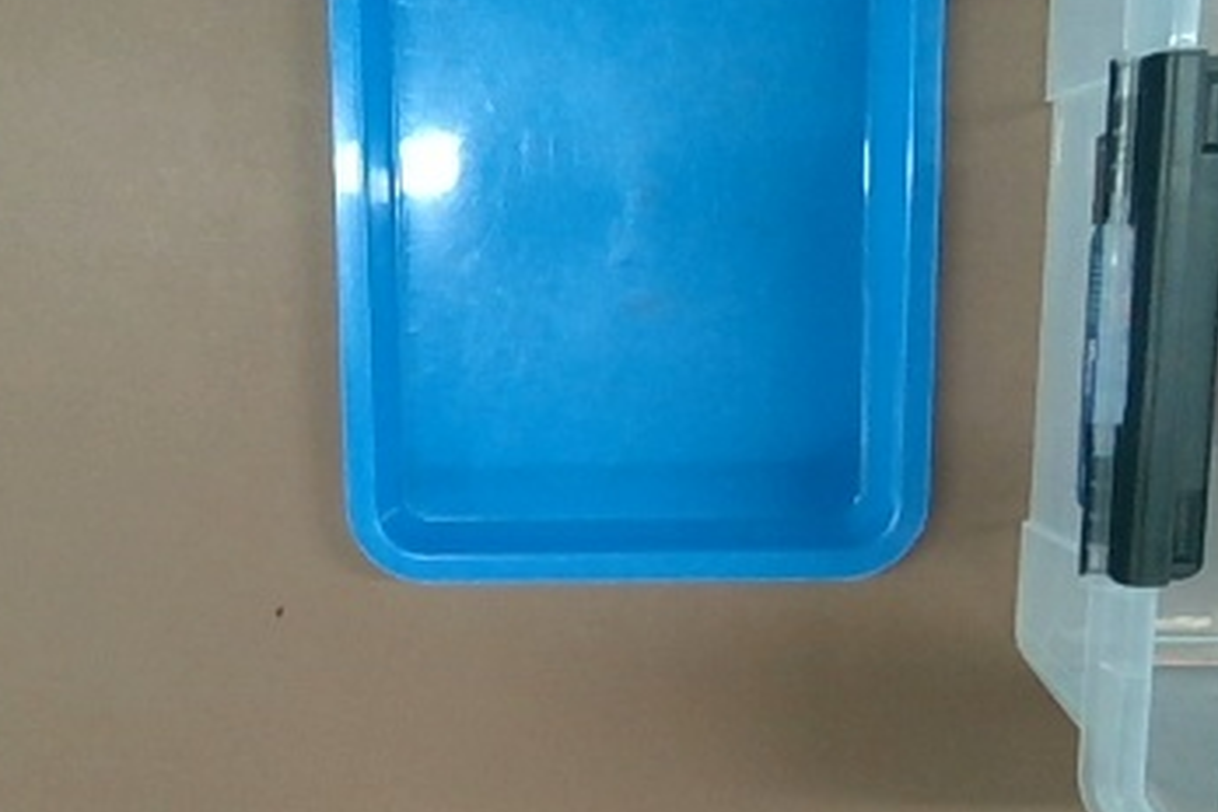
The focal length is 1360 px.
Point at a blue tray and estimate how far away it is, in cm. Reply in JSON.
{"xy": [635, 40], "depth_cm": 61.2}
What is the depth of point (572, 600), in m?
0.659
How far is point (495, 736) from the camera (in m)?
0.674
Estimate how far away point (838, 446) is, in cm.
63.6
